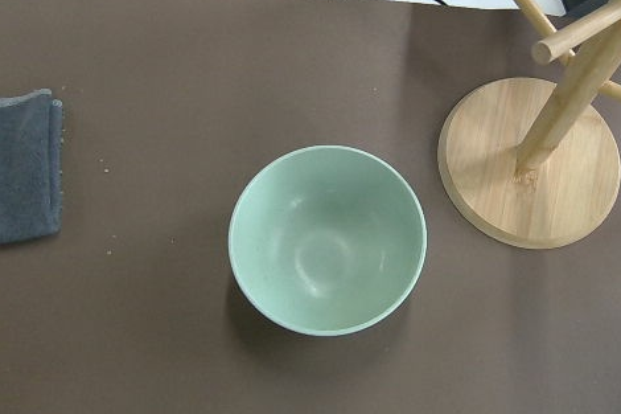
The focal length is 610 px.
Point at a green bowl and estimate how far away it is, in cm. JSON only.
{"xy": [328, 225], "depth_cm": 46.1}
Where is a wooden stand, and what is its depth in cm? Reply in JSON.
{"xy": [527, 152], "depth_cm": 47.1}
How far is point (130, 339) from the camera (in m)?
0.43
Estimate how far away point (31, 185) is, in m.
0.46
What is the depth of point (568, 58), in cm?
37.9
